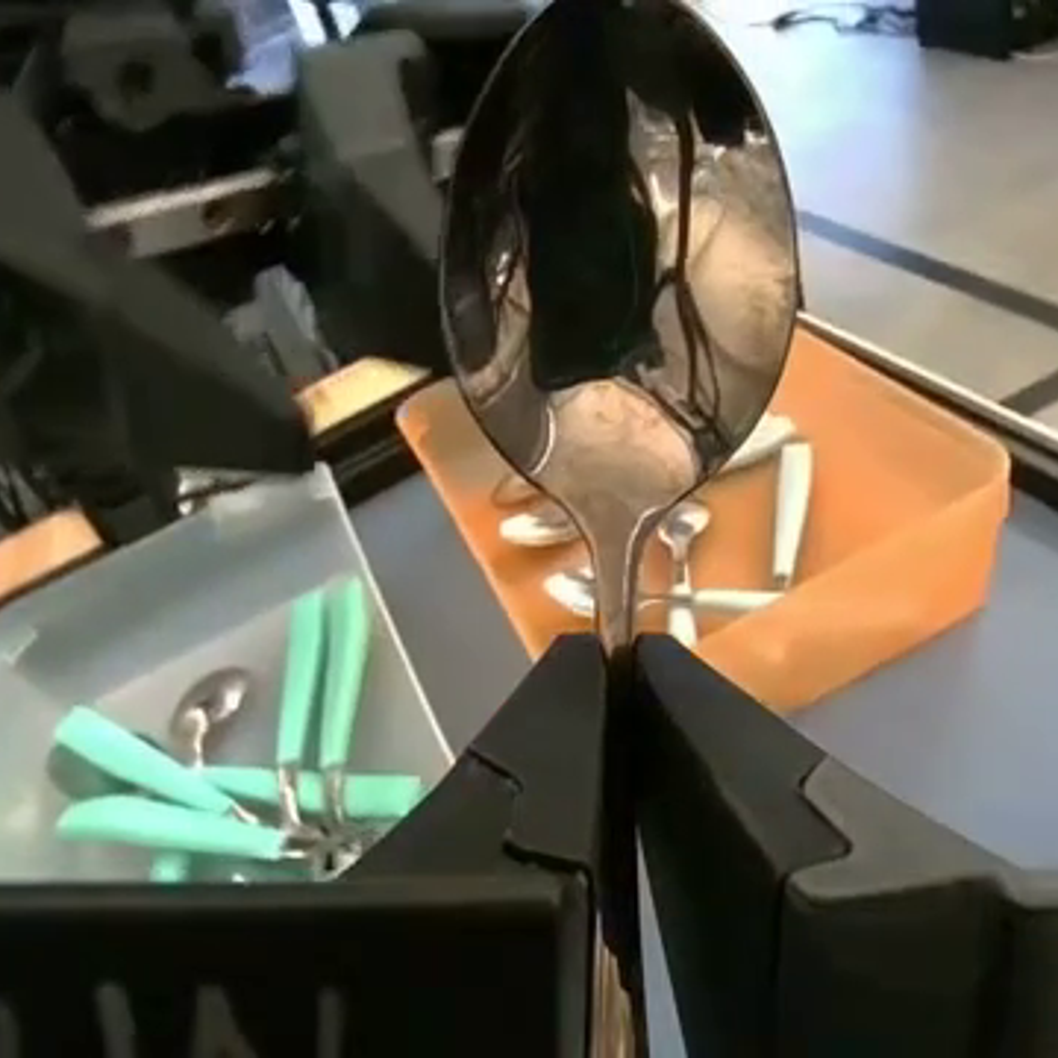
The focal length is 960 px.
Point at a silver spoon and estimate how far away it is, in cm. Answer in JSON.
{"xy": [618, 248], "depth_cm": 10.2}
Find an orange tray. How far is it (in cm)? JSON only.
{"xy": [891, 553], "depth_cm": 32.9}
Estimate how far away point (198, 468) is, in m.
0.138
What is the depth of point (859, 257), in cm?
245.7
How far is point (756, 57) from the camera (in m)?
4.122
